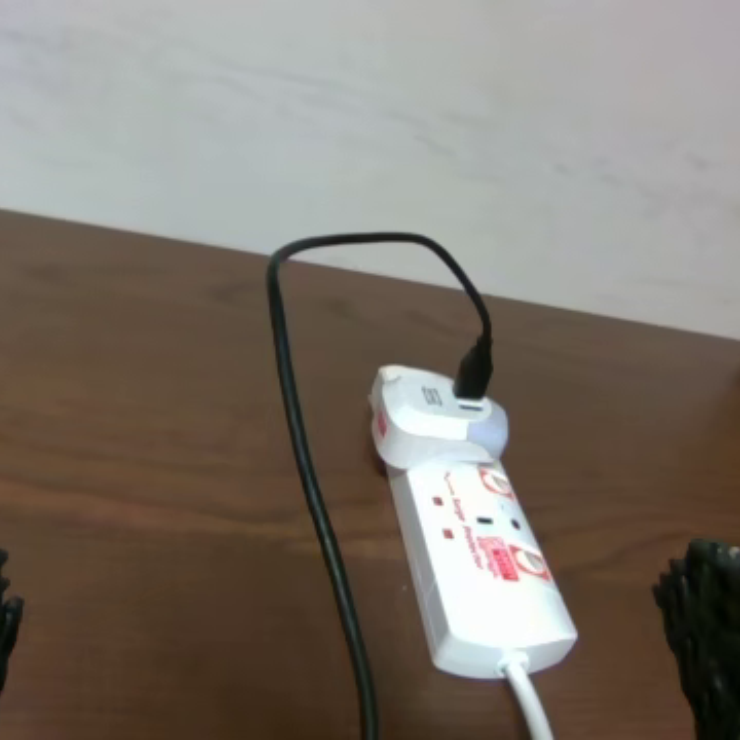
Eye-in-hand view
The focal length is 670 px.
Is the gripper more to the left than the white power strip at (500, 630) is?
yes
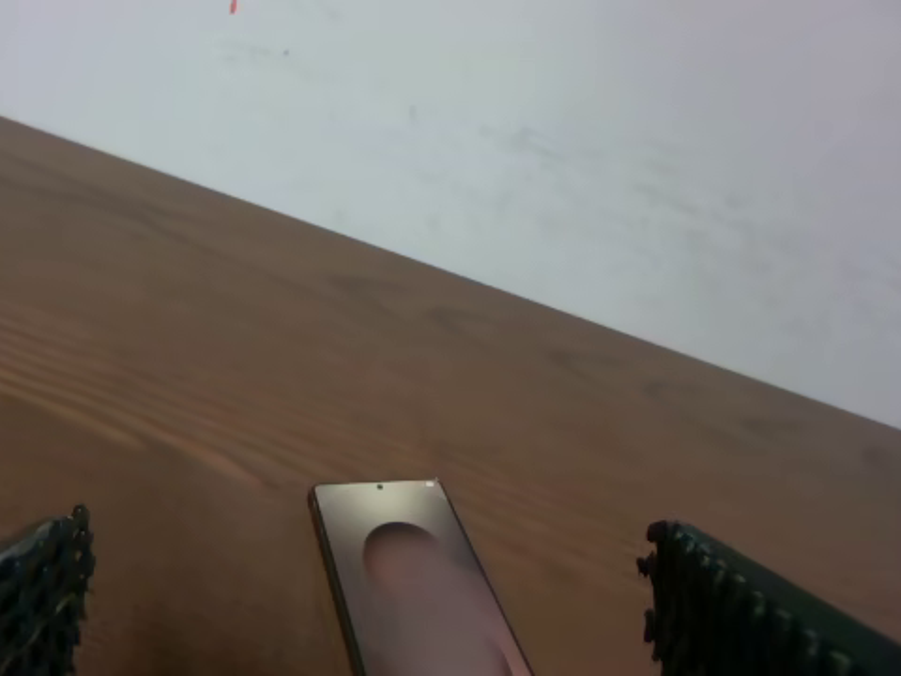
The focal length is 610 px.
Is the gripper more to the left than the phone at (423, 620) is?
yes
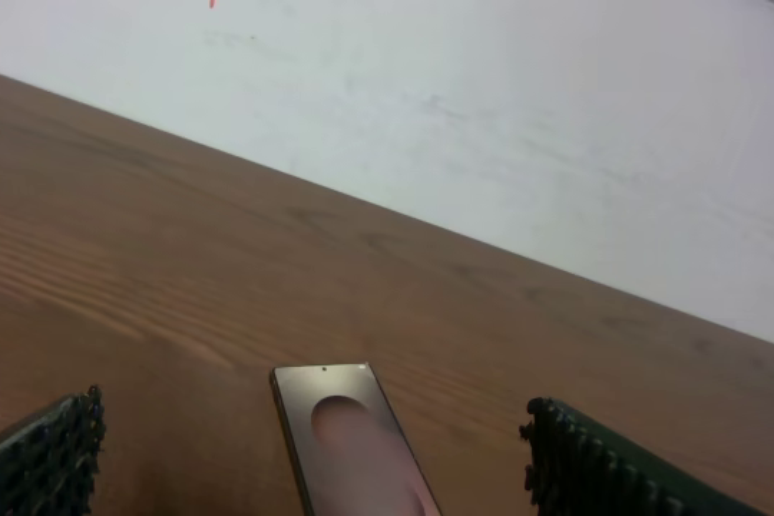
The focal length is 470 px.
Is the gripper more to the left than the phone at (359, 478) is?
yes
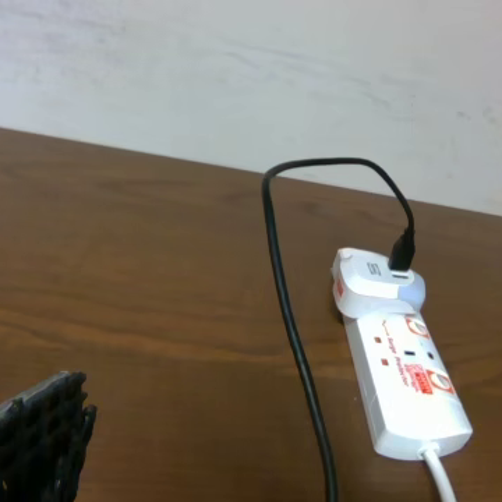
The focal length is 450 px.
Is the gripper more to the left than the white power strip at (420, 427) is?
yes
